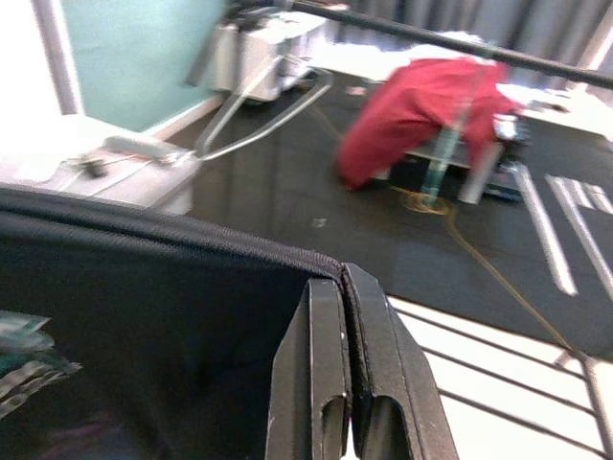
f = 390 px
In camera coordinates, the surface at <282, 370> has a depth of 7 centimeters.
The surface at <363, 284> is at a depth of 9 centimeters.
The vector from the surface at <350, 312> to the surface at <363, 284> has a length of 1 centimeter.
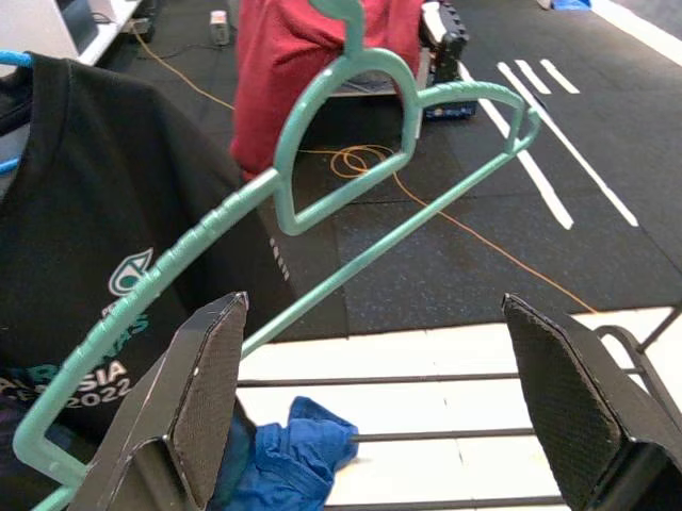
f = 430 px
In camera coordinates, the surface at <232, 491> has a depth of 66 centimeters.
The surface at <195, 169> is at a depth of 35 centimeters.
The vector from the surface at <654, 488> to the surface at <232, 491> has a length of 71 centimeters.
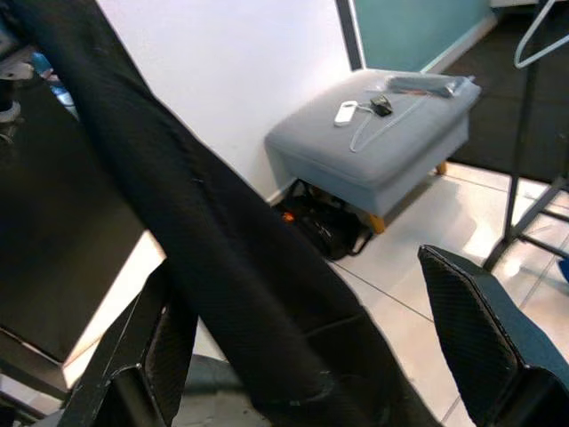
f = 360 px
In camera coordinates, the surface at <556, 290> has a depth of 91 centimeters.
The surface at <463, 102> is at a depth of 102 centimeters.
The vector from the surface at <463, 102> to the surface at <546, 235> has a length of 44 centimeters.
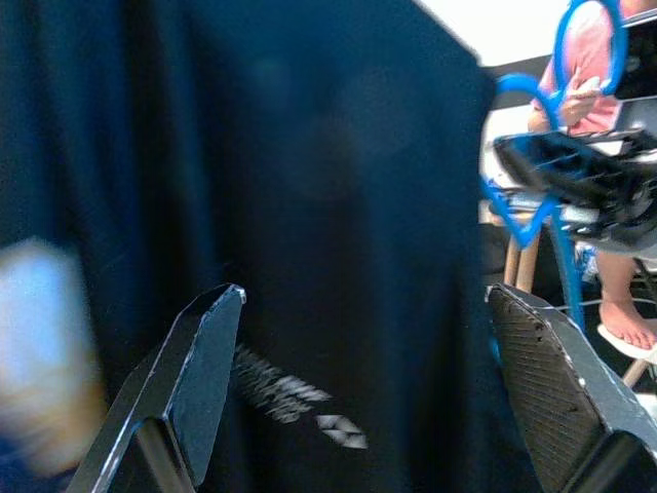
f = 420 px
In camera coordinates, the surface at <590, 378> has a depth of 7 centimeters.
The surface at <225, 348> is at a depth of 10 centimeters.
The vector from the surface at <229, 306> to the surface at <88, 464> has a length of 4 centimeters.
